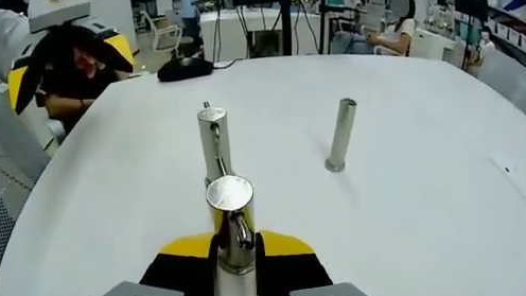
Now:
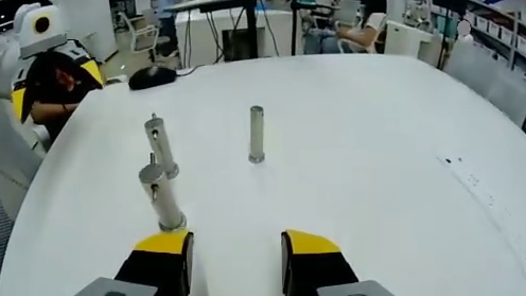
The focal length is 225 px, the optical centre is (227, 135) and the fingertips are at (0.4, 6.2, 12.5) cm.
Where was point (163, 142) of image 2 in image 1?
[223, 141]
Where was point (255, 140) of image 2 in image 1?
[338, 143]
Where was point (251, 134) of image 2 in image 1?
[335, 135]
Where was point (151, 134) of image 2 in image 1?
[207, 128]
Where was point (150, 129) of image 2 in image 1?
[206, 123]
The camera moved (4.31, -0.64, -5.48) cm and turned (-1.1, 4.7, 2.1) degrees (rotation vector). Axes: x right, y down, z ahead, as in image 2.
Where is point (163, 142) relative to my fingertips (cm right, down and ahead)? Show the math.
Same point in image 1: (223, 141)
Lens distortion: small
Without the rotation = (223, 141) rotated by (1.1, -4.7, -2.1) degrees = (205, 137)
Shift in x = 205 − 163 = 42 px
Pixels from centre = 205 − 227 = -22 px
Depth = (focal length × move right − pixels from centre × move ahead) ÷ shift = (225 × 4.31 − (-22) × (-5.48)) ÷ 42 = (969.75 − 120.56) ÷ 42 = 849.19 ÷ 42 = 20.2 cm
Right of the camera ≈ -5.9 cm
Down from the camera ≈ 0.7 cm
From the fingertips = (right, down, depth) − fingertips = (-5.9, 0.7, 20.2) − (0.4, 6.2, 12.5) = (-6.3, -5.5, 7.7) cm
If I closed now, would that point be between the fingertips? no
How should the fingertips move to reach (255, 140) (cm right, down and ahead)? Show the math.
Same point in image 1: (338, 143)
Lens distortion: too large to triangulate
Estimated depth ≈ 23.2 cm
Right of the camera = (x − centre x) × depth ÷ focal length = (255 − 227) × 23.2 ÷ 225 = 2.9 cm
Down from the camera = (y − centre y) × depth ÷ focal length = (140 − 135) × 23.2 ÷ 225 = 0.5 cm
From the fingertips = (right, down, depth) − fingertips = (2.9, 0.5, 23.2) − (0.4, 6.2, 12.5) = (2.5, -5.7, 10.7) cm
If I closed now, would that point be between the fingertips? no
